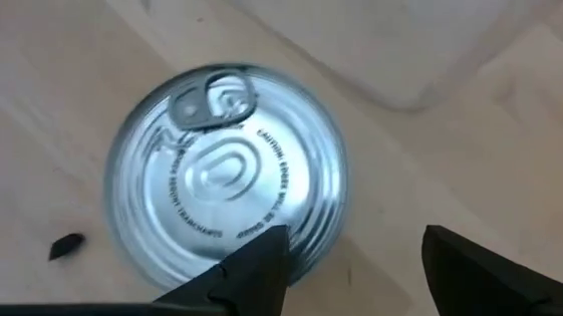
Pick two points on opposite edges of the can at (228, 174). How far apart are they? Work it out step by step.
Actual size ≈ 8.0 cm
Endpoints: (105, 181), (347, 168)
Size in the image = √((347 − 105)² + (181 − 168)²) = 242 px
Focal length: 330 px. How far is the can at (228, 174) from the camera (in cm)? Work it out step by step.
Distance = focal length × actual size ÷ size in the image = 330 × 8.0 ÷ 242 = 10.9 cm
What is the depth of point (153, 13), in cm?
15.7
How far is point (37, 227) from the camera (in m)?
0.141
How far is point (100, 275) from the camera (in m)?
0.137
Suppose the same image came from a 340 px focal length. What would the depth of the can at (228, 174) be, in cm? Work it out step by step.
Distance = focal length × actual size ÷ size in the image = 340 × 8.0 ÷ 242 = 11.2 cm
